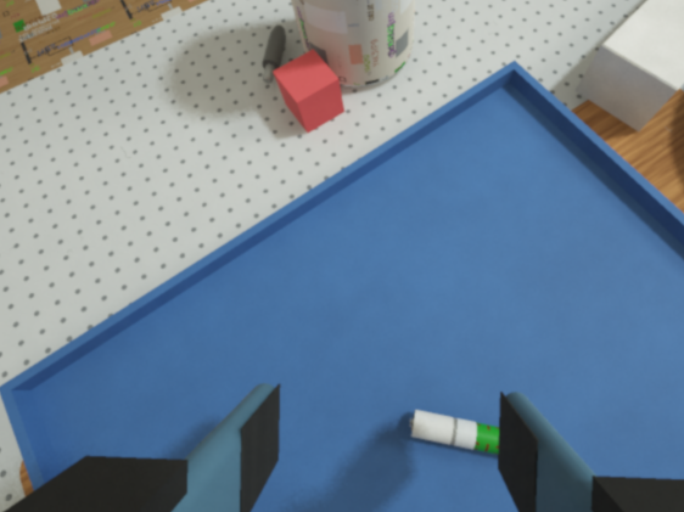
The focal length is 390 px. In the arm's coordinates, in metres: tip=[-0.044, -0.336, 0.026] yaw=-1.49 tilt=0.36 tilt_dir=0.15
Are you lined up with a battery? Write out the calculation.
Battery: pixel (454, 432)
Where the gripper would land: (391, 416)
Error right in the image ~ 0.026 m
Error up in the image ~ -0.005 m
Image right, in the arm's axes = (cos(yaw), sin(yaw)) = (cos(-1.49), sin(-1.49)) = (0.081, -0.997)
Image up, in the arm's axes = (-sin(yaw), cos(yaw)) = (0.997, 0.081)
Move = error right * image right + error up * image up = 0.026 * (0.081, -0.997) + (-0.005) * (0.997, 0.081) = (-0.003, -0.026) m
Goal = tip + move = (-0.044, -0.336) + (-0.003, -0.026) = (-0.047, -0.362) m
Length of the move = sqrt((-0.003)**2 + (-0.026)**2) = 0.026 m
Lined up (within 0.02 m)? 0.026 >= 0.02, so no
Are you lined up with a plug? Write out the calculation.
Plug: pixel (274, 52)
Where the gripper would land: (391, 416)
Error right in the image ~ -0.074 m
Error up in the image ~ 0.197 m
Image right, in the arm's axes = (cos(yaw), sin(yaw)) = (cos(-1.49), sin(-1.49)) = (0.081, -0.997)
Image up, in the arm's axes = (-sin(yaw), cos(yaw)) = (0.997, 0.081)
Move = error right * image right + error up * image up = -0.074 * (0.081, -0.997) + 0.197 * (0.997, 0.081) = (0.190, 0.090) m
Goal = tip + move = (-0.044, -0.336) + (0.190, 0.090) = (0.146, -0.246) m
Length of the move = sqrt(0.190**2 + 0.090**2) = 0.210 m
Lined up (within 0.02 m)? 0.210 >= 0.02, so no
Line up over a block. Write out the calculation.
Block: pixel (310, 90)
Where the gripper would land: (391, 416)
Error right in the image ~ -0.045 m
Error up in the image ~ 0.155 m
Image right, in the arm's axes = (cos(yaw), sin(yaw)) = (cos(-1.49), sin(-1.49)) = (0.081, -0.997)
Image up, in the arm's axes = (-sin(yaw), cos(yaw)) = (0.997, 0.081)
Move = error right * image right + error up * image up = -0.045 * (0.081, -0.997) + 0.155 * (0.997, 0.081) = (0.151, 0.057) m
Goal = tip + move = (-0.044, -0.336) + (0.151, 0.057) = (0.107, -0.279) m
Length of the move = sqrt(0.151**2 + 0.057**2) = 0.161 m
Already lined up (within 0.02 m)? 0.161 >= 0.02, so no
